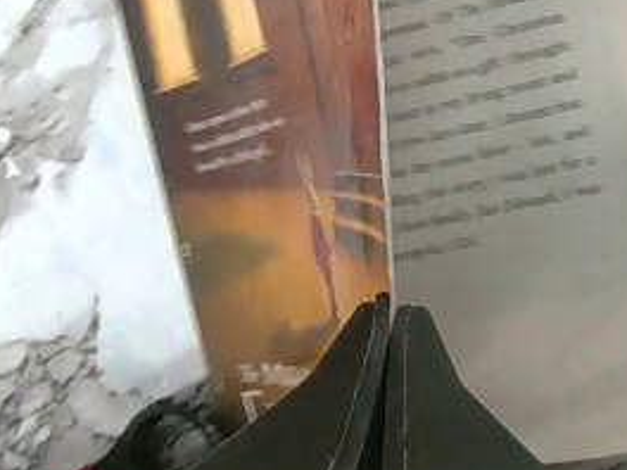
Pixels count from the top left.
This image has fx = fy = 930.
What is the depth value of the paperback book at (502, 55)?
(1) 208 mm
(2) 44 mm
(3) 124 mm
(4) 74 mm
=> (1)
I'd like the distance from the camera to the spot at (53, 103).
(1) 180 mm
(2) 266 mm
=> (2)
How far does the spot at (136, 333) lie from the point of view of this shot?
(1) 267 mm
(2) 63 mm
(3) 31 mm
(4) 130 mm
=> (1)
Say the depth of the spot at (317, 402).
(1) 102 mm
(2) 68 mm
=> (1)
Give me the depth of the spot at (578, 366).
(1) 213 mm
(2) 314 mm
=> (1)
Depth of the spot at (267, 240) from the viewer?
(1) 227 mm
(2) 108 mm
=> (1)
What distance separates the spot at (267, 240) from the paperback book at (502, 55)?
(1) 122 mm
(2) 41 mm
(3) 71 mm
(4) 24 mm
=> (3)
